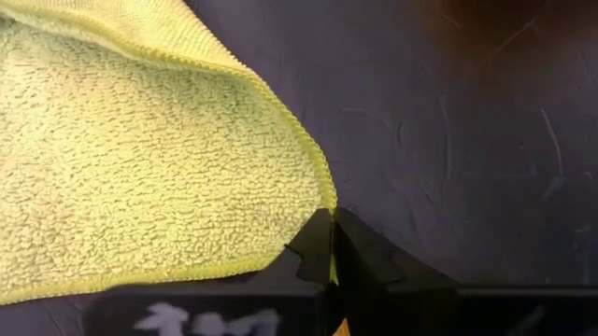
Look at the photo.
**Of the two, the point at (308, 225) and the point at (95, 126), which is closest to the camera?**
point at (308, 225)

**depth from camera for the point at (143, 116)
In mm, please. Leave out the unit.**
125

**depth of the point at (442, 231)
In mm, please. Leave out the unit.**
102

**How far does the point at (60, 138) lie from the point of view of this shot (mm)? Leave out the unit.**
125

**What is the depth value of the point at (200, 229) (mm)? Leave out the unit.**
114

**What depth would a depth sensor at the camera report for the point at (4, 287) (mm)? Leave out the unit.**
112

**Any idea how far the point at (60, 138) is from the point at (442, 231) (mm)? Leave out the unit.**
154

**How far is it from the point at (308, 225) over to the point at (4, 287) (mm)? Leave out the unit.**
118

